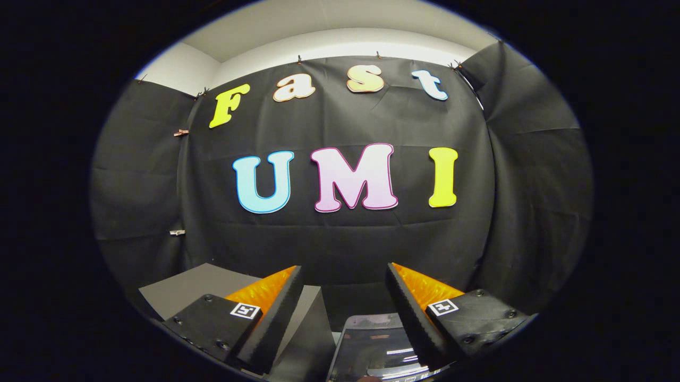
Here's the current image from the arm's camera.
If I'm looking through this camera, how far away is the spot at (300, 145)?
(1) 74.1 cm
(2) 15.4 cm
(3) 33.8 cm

(1)

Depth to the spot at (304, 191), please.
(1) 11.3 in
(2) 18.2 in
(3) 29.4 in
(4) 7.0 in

(3)

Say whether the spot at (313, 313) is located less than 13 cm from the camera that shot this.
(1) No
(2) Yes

(1)

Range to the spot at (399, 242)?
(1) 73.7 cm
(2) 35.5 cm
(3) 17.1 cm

(1)

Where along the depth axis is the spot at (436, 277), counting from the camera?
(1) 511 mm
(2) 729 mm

(2)

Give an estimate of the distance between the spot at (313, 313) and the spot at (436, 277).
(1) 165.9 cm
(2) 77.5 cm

(2)

